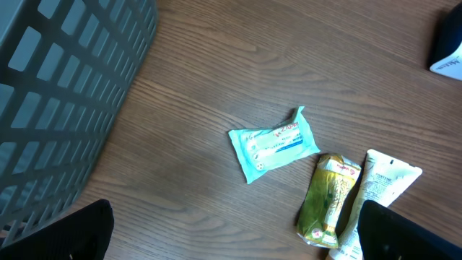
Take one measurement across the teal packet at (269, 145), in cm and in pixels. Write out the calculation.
True size ≈ 12.3 cm
Opposite edges: (238, 157), (310, 130)
Size in the image = √((310 − 238)² + (157 − 130)²) = 77 px
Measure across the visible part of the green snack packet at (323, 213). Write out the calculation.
True size ≈ 13.6 cm
Opposite edges: (314, 245), (341, 155)
Size in the image = √((341 − 314)² + (245 − 155)²) = 94 px
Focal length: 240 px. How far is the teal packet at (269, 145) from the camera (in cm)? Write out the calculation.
Depth = focal length × true size / size in the image = 240 × 12.3 / 77 = 38.3 cm
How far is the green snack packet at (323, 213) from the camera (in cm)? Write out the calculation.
Depth = focal length × true size / size in the image = 240 × 13.6 / 94 = 34.7 cm
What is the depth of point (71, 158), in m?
0.259
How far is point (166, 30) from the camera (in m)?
0.374
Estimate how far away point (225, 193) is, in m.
0.371
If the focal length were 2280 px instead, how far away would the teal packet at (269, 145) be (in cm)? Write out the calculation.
Depth = focal length × true size / size in the image = 2280 × 12.3 / 77 = 364.2 cm
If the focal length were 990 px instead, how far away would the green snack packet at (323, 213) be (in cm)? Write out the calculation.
Depth = focal length × true size / size in the image = 990 × 13.6 / 94 = 143.2 cm
